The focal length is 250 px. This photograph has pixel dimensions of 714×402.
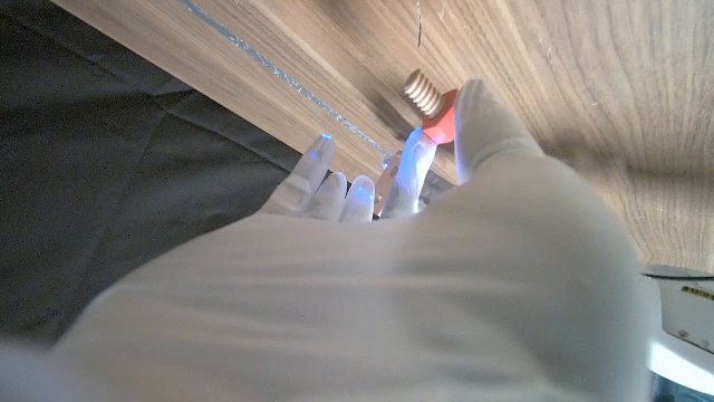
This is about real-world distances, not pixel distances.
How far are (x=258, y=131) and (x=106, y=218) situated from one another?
0.999 feet

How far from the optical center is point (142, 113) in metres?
0.450

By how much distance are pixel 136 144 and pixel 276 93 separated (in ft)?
0.945

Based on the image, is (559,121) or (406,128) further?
(406,128)

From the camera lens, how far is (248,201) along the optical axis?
0.566 metres

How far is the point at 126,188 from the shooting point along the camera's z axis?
0.448m

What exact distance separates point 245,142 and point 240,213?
0.147 metres

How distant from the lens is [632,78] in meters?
0.176

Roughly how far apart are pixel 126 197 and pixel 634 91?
68.2 centimetres

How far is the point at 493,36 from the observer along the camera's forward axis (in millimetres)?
184

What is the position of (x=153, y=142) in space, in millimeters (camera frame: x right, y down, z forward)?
(-386, -115, 462)

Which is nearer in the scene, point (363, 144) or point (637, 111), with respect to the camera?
point (637, 111)

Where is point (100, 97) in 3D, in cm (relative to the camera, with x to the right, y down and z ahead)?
(-43.8, -17.3, 42.0)

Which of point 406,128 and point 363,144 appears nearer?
point 406,128

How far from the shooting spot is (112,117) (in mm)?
430

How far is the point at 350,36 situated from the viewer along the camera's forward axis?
0.759 feet

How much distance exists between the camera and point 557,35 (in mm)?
168

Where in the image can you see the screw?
[430, 103]
